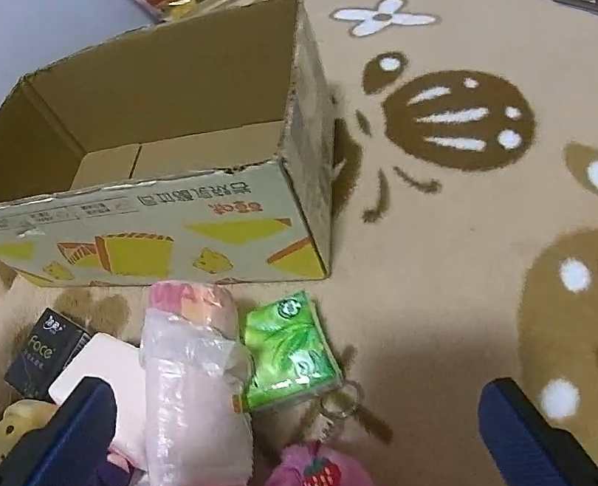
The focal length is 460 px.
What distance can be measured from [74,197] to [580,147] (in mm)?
332

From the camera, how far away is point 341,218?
0.301 metres

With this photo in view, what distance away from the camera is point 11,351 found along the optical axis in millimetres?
297

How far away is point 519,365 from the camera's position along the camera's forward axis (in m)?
0.220

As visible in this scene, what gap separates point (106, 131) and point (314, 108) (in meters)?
0.215

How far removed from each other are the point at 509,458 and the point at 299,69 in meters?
0.199

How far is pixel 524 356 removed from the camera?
22.2cm

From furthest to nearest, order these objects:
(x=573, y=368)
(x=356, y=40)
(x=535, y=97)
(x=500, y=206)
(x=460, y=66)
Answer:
(x=356, y=40) > (x=460, y=66) > (x=535, y=97) > (x=500, y=206) > (x=573, y=368)

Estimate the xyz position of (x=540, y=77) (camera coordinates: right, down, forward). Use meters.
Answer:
(0.206, -0.143, 0.333)

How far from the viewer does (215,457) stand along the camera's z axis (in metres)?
0.185

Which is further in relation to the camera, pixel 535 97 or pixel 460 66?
pixel 460 66

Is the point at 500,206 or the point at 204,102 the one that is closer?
the point at 500,206

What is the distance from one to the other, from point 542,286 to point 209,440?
0.201 meters

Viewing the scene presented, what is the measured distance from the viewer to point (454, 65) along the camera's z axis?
1.174 feet

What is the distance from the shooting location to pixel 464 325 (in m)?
0.241

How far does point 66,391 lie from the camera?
0.719ft

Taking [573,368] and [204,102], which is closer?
[573,368]

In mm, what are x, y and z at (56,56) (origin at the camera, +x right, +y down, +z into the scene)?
(-682, -529, 1076)

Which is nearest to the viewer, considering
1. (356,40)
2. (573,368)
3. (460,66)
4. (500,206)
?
(573,368)

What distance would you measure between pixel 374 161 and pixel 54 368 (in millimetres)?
266

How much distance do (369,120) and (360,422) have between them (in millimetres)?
224

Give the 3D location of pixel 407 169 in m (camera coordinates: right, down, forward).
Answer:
(0.076, -0.052, 0.310)

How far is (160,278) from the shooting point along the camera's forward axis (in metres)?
0.291
